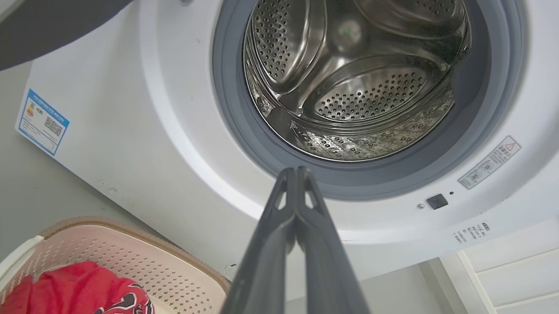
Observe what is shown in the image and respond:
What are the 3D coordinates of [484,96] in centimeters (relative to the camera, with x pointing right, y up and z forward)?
(22.3, 6.6, 26.8)

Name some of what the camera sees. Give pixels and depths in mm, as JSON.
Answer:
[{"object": "cream basket", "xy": [180, 273], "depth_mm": 429}]

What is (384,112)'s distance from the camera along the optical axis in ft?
2.270

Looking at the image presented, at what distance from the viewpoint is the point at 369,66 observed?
63.4 cm

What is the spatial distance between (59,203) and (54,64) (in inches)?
9.60

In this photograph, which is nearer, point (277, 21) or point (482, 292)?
point (277, 21)

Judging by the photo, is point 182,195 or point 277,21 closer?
point 182,195

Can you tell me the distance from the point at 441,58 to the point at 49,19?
67.4cm

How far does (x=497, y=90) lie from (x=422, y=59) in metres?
0.388

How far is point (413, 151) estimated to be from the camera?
14.88 inches

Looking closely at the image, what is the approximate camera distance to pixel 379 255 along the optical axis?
0.421m

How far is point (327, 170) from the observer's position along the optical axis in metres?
0.418

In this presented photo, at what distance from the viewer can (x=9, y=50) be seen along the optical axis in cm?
22.7

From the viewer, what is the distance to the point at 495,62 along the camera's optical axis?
24.5 centimetres

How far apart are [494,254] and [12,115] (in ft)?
8.142

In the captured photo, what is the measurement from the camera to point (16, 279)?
0.310 metres

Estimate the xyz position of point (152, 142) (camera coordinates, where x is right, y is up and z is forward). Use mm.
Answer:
(-180, 21, 390)
